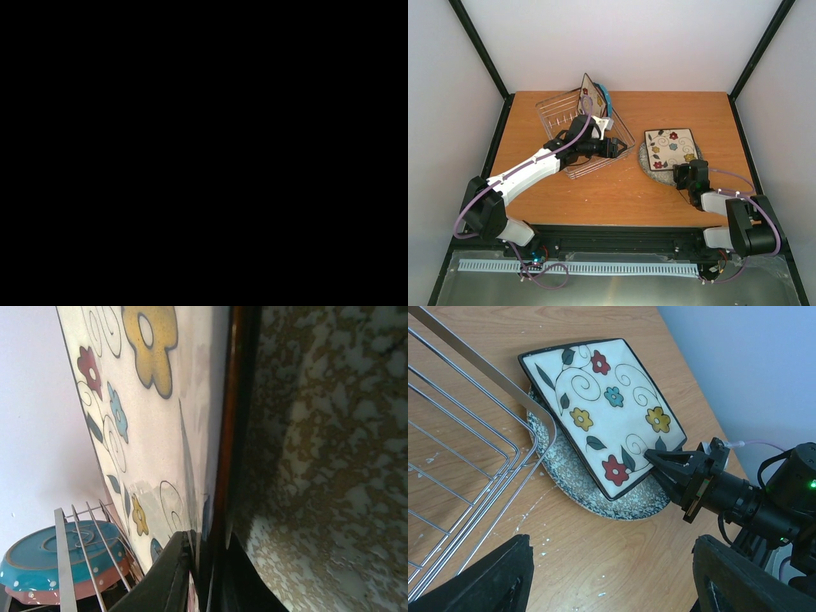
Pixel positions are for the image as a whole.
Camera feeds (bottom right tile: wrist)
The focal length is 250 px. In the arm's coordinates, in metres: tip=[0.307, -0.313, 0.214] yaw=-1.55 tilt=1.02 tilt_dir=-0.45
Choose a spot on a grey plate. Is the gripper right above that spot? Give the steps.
Grey plate: pixel (599, 500)
Going straight down, the gripper lands at: (494, 564)
Error right in the image ≈ 0.112 m
Error up in the image ≈ 0.079 m
Image right, in the arm's axes = (cos(yaw), sin(yaw)) = (cos(-1.55), sin(-1.55)) = (0.021, -1.000)
Image up, in the arm's axes = (-sin(yaw), cos(yaw)) = (1.000, 0.021)
Move = error right · image right + error up · image up = 0.112 · (0.021, -1.000) + 0.079 · (1.000, 0.021) = (0.081, -0.110) m
Target = tip + move = (0.307, -0.313) + (0.081, -0.110) = (0.388, -0.423) m
Length of the move = √(0.081² + (-0.110)²) = 0.137 m
Lined up (within 0.02 m)? 0.137 ≥ 0.02, so no
